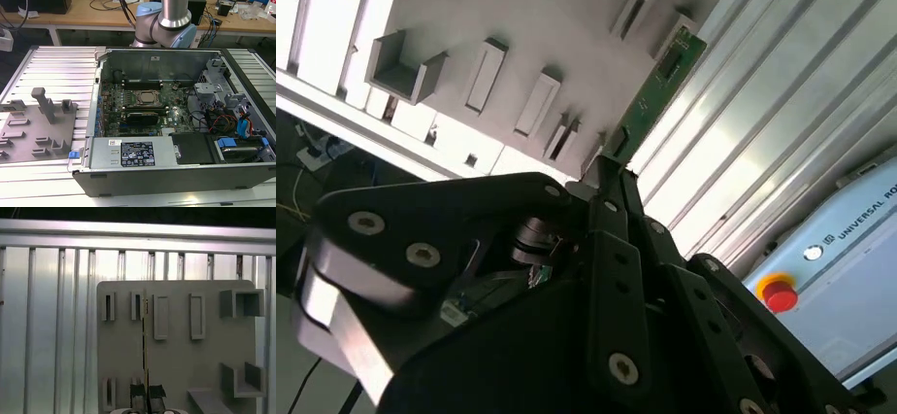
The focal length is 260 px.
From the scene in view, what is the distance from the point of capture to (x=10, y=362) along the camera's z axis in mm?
337

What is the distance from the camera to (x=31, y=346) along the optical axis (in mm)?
337

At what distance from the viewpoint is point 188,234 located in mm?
340

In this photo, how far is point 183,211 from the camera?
116.1 centimetres

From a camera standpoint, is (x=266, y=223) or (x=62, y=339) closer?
(x=62, y=339)

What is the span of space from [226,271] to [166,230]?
0.321 ft

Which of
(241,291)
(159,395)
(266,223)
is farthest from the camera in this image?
(266,223)

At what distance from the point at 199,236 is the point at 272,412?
25.7cm

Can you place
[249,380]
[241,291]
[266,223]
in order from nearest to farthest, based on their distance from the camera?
1. [241,291]
2. [249,380]
3. [266,223]

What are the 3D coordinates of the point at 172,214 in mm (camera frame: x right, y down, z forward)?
(159, -443, 1159)

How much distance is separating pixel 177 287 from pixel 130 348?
100mm

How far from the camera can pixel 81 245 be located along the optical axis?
33.5 cm

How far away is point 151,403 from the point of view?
0.449 ft

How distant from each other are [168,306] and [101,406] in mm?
155

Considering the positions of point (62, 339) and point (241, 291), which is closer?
point (241, 291)

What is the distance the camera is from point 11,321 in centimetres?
33.5

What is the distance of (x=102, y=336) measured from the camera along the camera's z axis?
334mm

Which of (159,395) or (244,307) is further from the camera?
(244,307)

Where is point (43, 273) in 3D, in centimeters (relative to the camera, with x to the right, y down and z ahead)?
(-12.6, -4.9, 33.5)

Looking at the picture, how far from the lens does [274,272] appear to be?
0.348 m

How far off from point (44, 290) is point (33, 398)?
0.471ft

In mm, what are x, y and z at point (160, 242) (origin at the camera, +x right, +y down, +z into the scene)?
(30, -91, 340)

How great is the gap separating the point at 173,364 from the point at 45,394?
0.175 m
